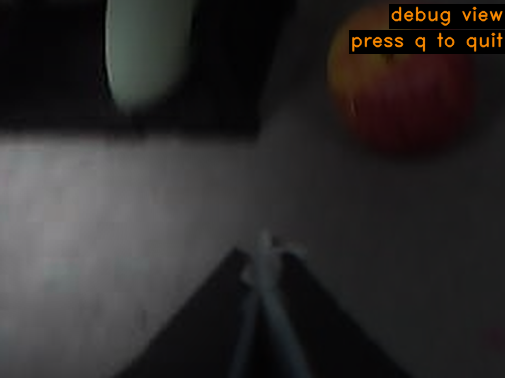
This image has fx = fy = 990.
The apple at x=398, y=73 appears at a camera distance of 45.1 cm.
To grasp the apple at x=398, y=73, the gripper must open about 6.8 cm.
